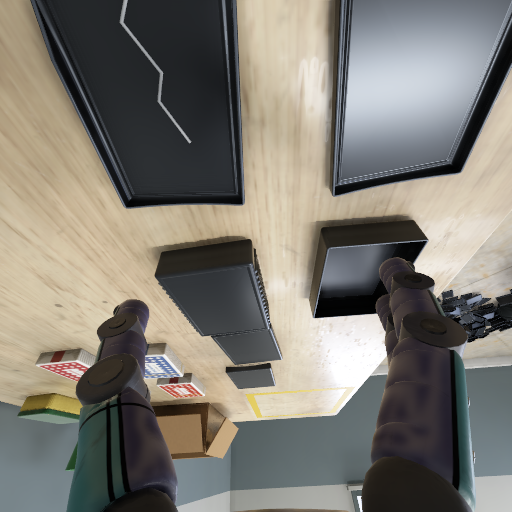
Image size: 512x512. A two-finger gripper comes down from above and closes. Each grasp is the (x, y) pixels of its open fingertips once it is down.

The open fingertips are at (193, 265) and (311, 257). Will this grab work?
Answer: No

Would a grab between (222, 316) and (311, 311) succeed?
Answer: No

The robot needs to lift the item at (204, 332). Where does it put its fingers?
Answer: [[154, 267], [268, 260]]

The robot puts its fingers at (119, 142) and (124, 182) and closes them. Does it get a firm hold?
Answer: No

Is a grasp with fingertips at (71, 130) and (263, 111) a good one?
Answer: Yes

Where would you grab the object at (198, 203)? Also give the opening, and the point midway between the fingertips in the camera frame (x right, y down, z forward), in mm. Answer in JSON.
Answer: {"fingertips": [[71, 131], [264, 128]], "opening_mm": 90, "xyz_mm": [-41, -60, 115]}

